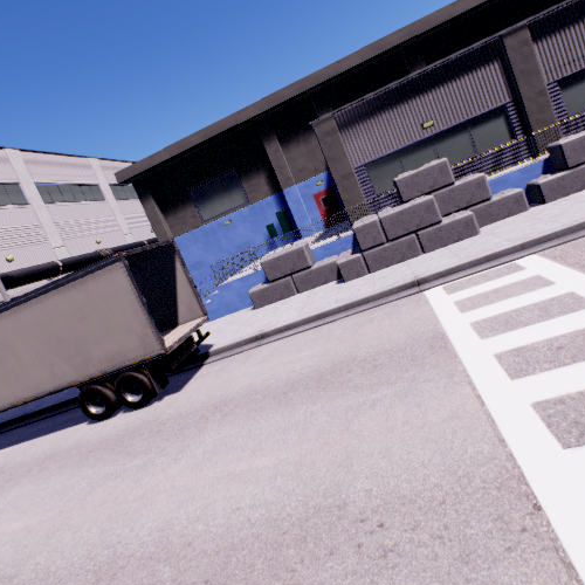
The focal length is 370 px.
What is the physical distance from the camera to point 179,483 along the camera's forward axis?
6271 millimetres

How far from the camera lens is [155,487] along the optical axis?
6485mm

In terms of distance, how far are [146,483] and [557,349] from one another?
684cm

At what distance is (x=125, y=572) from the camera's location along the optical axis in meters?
4.91

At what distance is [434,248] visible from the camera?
12846 millimetres

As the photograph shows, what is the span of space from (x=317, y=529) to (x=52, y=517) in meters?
5.37

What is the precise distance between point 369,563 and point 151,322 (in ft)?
25.2

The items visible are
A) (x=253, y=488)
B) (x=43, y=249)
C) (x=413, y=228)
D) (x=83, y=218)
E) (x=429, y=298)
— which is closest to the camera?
(x=253, y=488)

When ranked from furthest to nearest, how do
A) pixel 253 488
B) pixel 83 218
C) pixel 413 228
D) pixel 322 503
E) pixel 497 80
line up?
pixel 83 218 > pixel 497 80 > pixel 413 228 > pixel 253 488 > pixel 322 503

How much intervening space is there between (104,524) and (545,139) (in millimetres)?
16755

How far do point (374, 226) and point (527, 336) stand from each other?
25.3ft

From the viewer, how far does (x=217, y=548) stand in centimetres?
464

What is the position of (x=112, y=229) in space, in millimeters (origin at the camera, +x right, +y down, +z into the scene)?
(-15939, -5705, 33407)

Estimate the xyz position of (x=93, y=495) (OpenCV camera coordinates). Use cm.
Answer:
(-354, 357, 711)

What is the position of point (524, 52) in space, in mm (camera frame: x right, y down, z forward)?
(9005, -9323, 13497)

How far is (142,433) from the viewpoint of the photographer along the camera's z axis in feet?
29.2

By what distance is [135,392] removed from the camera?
10702 millimetres

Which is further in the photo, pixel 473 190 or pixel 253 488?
pixel 473 190

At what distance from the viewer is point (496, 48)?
13.8 meters

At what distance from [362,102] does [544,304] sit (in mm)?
12078

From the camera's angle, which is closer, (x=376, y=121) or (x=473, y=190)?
(x=473, y=190)

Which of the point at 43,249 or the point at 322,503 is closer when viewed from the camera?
the point at 322,503

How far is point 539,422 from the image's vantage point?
14.1ft
